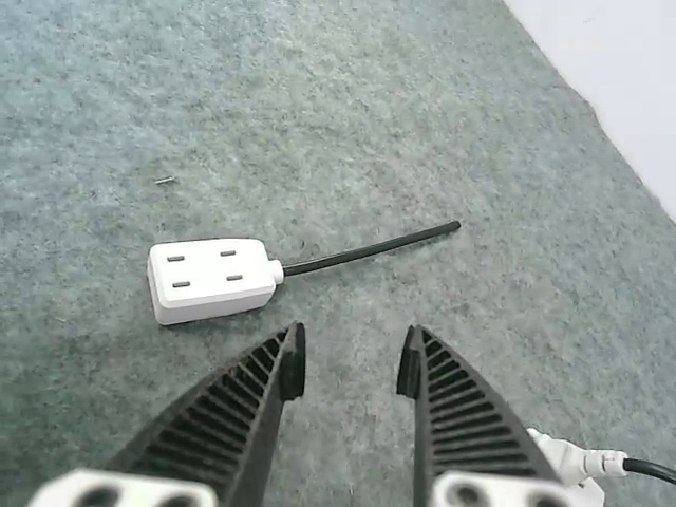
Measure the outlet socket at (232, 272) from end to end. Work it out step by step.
Real size ≈ 5.8 cm
Edge pixels: (150, 286), (281, 265)
Size in the image = √((281 − 150)² + (286 − 265)²) = 133 px
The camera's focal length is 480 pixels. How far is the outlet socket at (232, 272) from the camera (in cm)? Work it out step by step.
Depth = focal length × real size ÷ size in the image = 480 × 5.8 ÷ 133 = 20.9 cm
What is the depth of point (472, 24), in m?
0.449
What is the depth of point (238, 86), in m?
0.289
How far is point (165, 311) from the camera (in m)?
0.190
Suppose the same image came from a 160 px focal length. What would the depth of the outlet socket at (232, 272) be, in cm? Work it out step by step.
Depth = focal length × real size ÷ size in the image = 160 × 5.8 ÷ 133 = 7.0 cm
